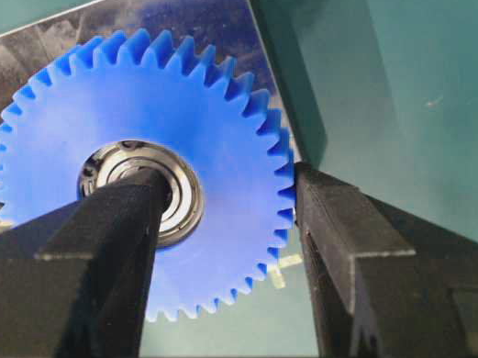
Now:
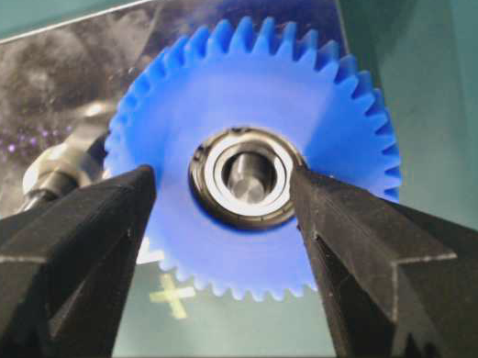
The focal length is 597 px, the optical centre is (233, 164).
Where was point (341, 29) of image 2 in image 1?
[256, 29]
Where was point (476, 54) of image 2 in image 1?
[397, 46]
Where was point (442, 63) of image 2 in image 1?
[365, 57]
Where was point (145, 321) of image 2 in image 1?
hidden
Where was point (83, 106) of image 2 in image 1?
hidden
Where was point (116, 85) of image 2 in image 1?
hidden
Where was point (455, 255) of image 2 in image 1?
on the gripper
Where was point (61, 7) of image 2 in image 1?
out of view
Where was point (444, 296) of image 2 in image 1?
on the gripper
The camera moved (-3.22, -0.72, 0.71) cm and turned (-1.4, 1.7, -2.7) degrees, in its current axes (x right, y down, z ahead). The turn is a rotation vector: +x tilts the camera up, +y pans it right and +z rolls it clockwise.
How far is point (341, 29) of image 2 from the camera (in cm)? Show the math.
In image 1: (256, 29)
Lens distortion: small
With the camera's turn undone = (256, 29) rotated by (1.4, -1.7, 2.7) degrees = (245, 15)
Disparity in x = 245 - 341 = -96 px
Pixels from centre = 245 - 233 = 12 px
Depth = (focal length * move right - pixels from centre * move ahead) / disparity = (597 * (-3.22) - 12 * 0.71) / (-96) = (-1922.34 - 8.52) / (-96) = -1930.86 / (-96) = 20.1 cm
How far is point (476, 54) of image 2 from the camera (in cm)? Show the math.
In image 1: (397, 46)
Lens distortion: small
With the camera's turn undone = (397, 46) rotated by (1.4, -1.7, 2.7) degrees = (385, 39)
Disparity in x = 385 - 476 = -91 px
Pixels from centre = 385 - 233 = 152 px
Depth = (focal length * move right - pixels from centre * move ahead) / disparity = (597 * (-3.22) - 152 * 0.71) / (-91) = (-1922.34 - 107.92) / (-91) = -2030.26 / (-91) = 22.3 cm
